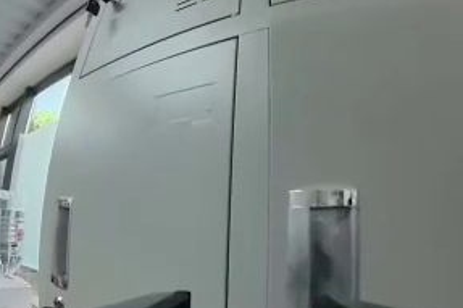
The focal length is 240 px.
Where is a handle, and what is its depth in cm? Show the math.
Position in the image: (325, 215)
Endpoints: (287, 273), (357, 273)
Size in the image = 357 − 287 = 70 px
Real size ≈ 4.3 cm
Depth = focal length × real size ÷ size in the image = 240 × 4.3 ÷ 70 = 14.7 cm
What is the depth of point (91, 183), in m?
0.243
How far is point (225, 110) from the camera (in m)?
0.195
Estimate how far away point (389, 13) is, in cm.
15.9
